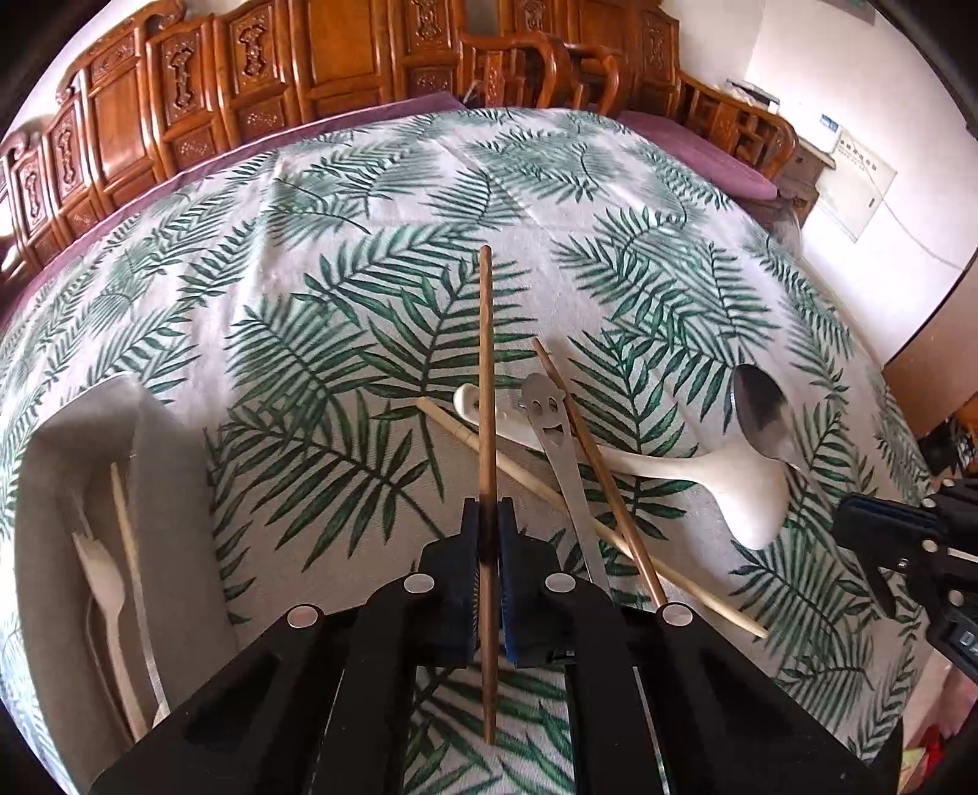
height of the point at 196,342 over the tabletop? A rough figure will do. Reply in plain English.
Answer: It's 0cm up.
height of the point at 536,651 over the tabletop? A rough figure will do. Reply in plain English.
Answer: It's 6cm up.
